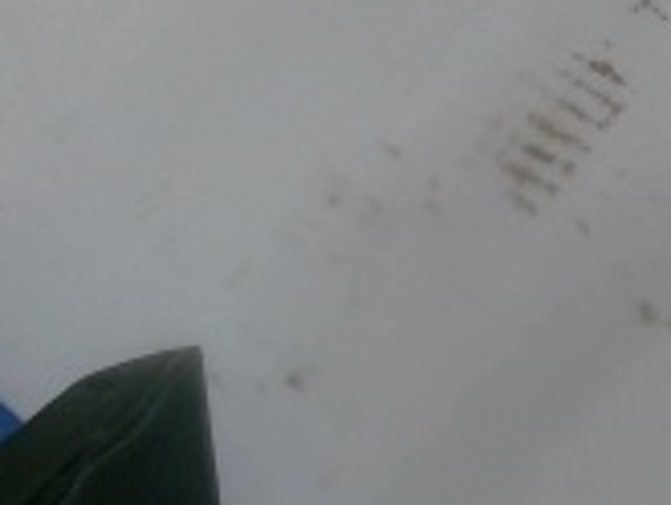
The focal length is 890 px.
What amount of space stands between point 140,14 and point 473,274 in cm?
19.0

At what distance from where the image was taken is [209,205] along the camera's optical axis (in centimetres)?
39.1

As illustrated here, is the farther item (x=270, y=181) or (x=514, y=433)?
(x=270, y=181)

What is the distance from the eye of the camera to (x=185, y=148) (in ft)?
1.311

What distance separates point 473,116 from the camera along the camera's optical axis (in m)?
0.370

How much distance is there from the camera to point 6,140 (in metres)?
0.422

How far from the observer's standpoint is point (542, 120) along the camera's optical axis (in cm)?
36.2

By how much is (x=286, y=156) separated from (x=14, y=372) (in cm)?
14.4

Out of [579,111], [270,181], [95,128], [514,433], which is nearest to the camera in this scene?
[514,433]

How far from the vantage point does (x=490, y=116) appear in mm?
368

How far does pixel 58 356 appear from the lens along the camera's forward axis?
1.287 ft

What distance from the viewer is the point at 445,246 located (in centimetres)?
36.0

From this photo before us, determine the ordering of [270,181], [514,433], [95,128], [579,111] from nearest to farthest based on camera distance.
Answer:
[514,433] → [579,111] → [270,181] → [95,128]

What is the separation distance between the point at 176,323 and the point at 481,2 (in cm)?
18.6

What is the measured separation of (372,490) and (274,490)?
0.129ft

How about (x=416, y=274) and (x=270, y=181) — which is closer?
(x=416, y=274)

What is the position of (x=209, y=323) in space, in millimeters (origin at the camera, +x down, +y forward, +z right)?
(30, 379, -50)

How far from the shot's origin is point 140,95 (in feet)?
1.347

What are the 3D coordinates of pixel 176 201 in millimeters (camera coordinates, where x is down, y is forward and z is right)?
(-20, 395, -64)

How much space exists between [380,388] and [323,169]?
0.096 metres

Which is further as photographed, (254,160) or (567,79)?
(254,160)

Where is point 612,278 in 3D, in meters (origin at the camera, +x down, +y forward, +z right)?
(0.010, 0.340, 0.110)

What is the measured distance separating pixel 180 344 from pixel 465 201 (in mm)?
131
